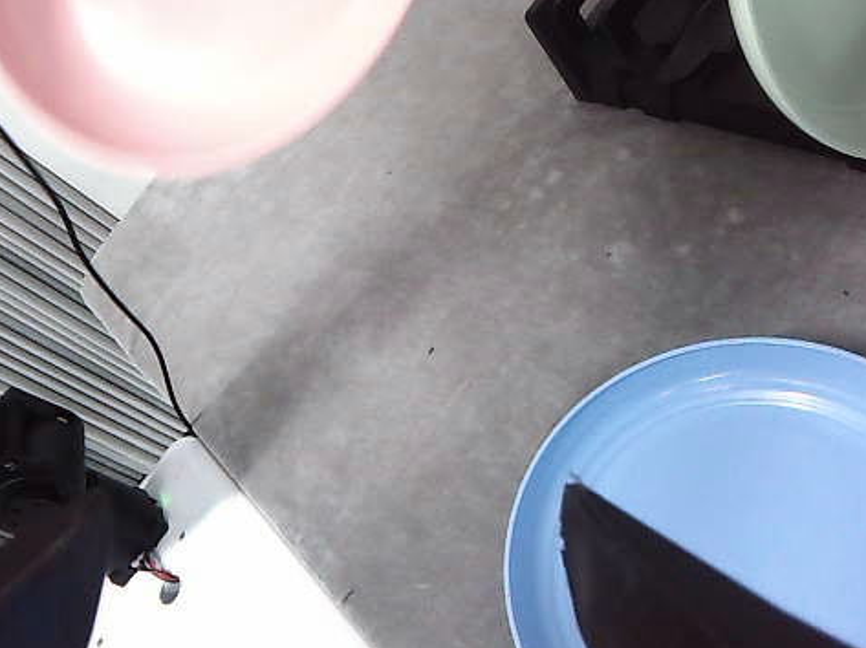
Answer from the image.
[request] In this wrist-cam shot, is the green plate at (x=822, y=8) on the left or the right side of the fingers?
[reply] right
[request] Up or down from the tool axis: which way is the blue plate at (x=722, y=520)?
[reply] down
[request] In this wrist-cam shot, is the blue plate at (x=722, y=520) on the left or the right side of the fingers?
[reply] right
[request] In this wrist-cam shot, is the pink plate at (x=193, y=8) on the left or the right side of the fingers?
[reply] left
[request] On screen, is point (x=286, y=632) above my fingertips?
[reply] no
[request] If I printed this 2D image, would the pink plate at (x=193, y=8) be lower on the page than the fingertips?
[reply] no
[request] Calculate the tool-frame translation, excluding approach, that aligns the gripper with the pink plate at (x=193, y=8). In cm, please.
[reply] left by 5.5 cm, up by 6.7 cm
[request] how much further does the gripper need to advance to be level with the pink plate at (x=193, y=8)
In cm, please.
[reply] 23.9 cm
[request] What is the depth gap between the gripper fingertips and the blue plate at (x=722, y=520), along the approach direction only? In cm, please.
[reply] 20.0 cm
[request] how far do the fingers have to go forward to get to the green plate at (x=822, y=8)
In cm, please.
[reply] 26.4 cm
